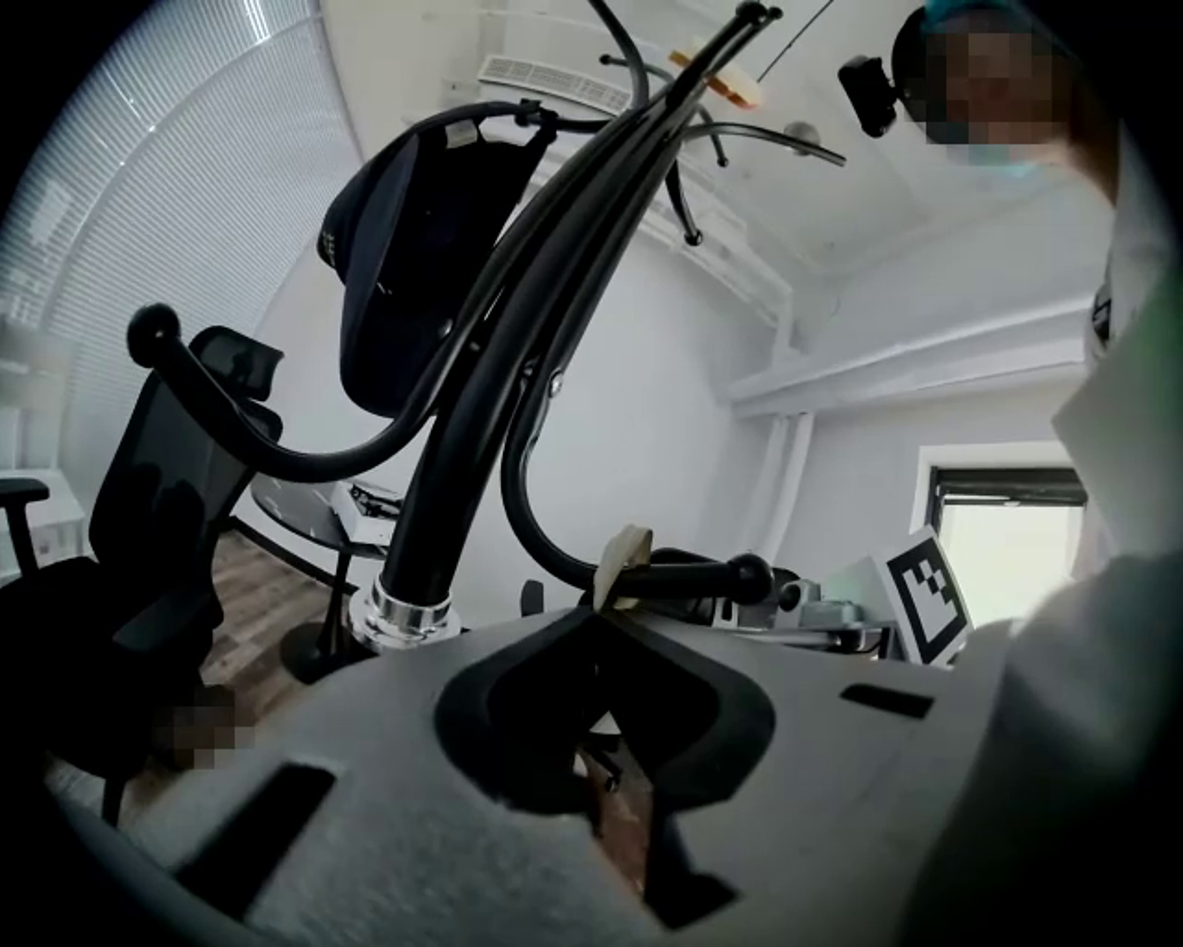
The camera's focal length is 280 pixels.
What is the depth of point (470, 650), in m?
0.071
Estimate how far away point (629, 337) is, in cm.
163.5
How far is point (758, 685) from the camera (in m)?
0.047
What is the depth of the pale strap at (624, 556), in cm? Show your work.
Actual size ≈ 3.5 cm
Endpoints: (594, 592), (648, 529)
Size in pixels = √((648 − 594)² + (592 − 529)²) = 83 px
Depth = focal length × actual size ÷ size in pixels = 280 × 3.5 ÷ 83 = 11.8 cm
